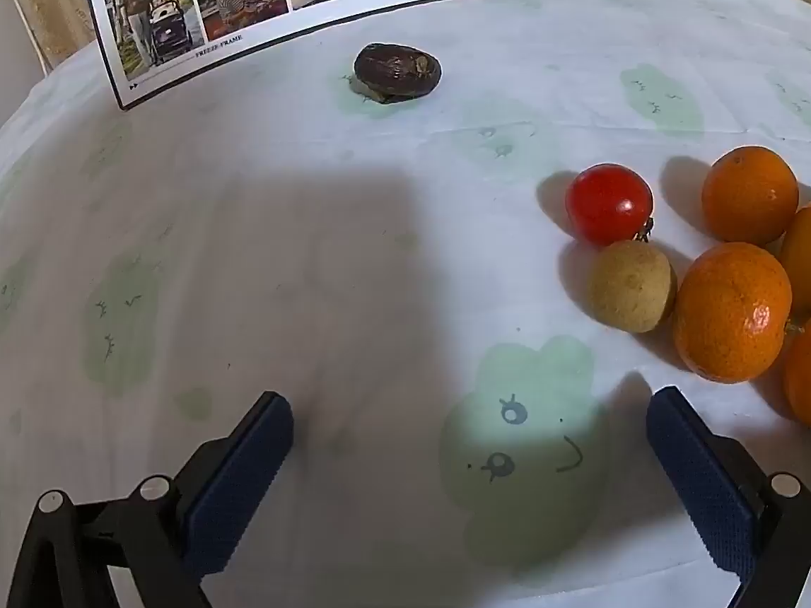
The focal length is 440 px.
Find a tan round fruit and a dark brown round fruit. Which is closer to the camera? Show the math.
Tan round fruit: at (633, 287), depth ≈ 11.2 cm
Dark brown round fruit: at (401, 73), depth ≈ 18.3 cm
Comparison: 11.2 < 18.3
Closer: tan round fruit
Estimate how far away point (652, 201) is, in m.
0.138
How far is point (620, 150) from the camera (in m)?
0.178
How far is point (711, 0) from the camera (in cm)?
32.3
